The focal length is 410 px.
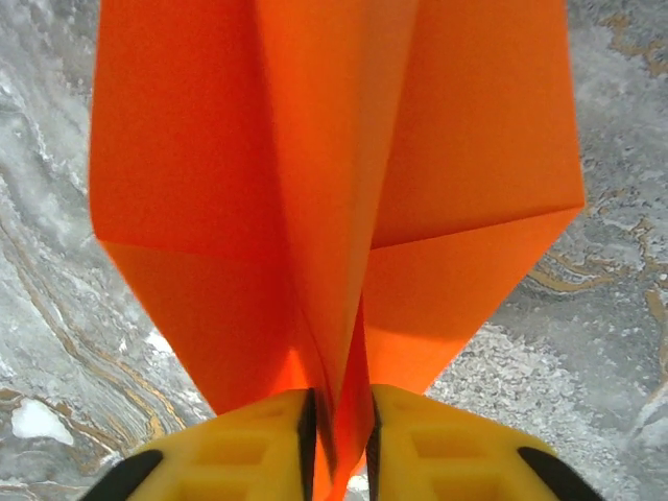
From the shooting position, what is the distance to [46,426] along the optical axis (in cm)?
13.7

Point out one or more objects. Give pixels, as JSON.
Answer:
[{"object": "paper plane", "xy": [334, 209]}]

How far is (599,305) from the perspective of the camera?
0.346ft

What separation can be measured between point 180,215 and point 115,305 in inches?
2.19

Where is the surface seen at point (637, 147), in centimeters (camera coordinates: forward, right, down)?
(9.2, 6.9, -2.4)

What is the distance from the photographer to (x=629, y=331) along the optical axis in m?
0.107

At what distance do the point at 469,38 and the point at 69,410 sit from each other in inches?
6.30

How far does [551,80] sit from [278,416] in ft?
0.292

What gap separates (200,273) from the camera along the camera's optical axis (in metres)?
0.086

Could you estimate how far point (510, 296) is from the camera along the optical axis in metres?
0.107

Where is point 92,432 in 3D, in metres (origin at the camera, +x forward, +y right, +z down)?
(0.136, -0.082, 0.061)

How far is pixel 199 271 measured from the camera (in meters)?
0.085

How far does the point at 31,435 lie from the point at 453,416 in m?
0.146

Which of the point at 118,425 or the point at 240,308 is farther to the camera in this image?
the point at 118,425

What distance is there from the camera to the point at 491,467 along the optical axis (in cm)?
5.9

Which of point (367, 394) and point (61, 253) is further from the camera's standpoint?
point (61, 253)

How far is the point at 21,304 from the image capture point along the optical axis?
122 millimetres

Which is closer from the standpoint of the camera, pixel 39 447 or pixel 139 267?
pixel 139 267
